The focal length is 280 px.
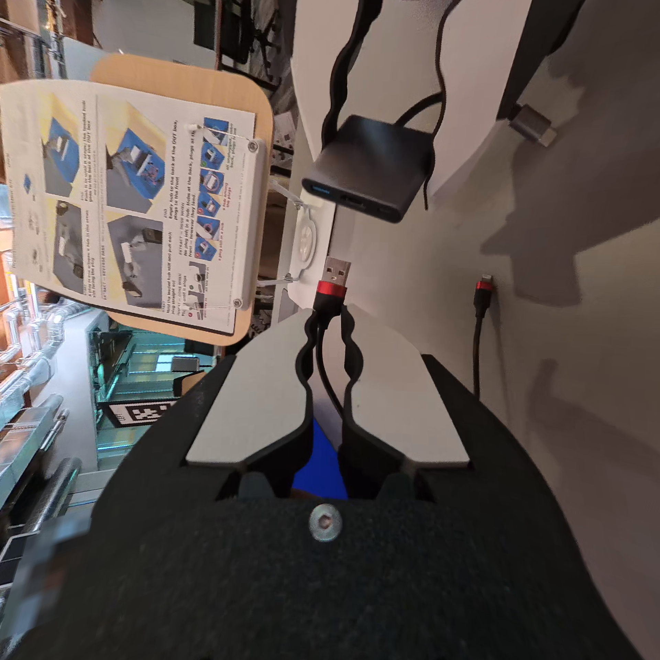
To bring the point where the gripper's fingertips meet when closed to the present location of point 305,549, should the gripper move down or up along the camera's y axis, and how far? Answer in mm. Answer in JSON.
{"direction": "down", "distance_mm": 46}

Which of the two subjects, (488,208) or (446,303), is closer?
(488,208)

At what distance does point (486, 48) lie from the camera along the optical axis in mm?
97

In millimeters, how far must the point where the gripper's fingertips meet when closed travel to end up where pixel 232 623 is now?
117

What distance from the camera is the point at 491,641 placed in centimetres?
3.7

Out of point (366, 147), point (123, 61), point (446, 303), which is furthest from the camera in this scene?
point (123, 61)

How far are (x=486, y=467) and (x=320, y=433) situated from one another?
1.260 feet

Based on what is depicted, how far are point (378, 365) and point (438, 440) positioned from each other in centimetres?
3.0

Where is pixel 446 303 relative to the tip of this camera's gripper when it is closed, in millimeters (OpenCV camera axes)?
(98, -12, 87)

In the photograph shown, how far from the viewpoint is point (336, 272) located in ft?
0.452

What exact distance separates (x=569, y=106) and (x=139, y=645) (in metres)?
0.266

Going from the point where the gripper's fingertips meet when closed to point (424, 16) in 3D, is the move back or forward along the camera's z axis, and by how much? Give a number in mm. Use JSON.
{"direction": "forward", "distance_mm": 122}

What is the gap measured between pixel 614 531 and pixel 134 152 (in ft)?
1.814

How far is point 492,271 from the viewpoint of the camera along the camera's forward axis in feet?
0.647

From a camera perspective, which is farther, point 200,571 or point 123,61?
point 123,61

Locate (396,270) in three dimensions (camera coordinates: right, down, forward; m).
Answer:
(0.069, -0.062, 0.289)

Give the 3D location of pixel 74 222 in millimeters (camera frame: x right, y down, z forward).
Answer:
(-361, -152, 391)

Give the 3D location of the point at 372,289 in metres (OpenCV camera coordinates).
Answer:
(0.050, -0.048, 0.328)

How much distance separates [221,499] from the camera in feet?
0.187

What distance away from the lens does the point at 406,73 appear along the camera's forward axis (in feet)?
0.941

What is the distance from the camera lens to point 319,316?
14.0 cm

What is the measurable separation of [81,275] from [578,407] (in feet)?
1.885

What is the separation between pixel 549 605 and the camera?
1.58 inches

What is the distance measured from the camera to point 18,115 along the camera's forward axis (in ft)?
1.293

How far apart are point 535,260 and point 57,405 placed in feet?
20.804

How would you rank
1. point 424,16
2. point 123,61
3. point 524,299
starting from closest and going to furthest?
1. point 524,299
2. point 424,16
3. point 123,61

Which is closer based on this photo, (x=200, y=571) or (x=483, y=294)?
(x=200, y=571)
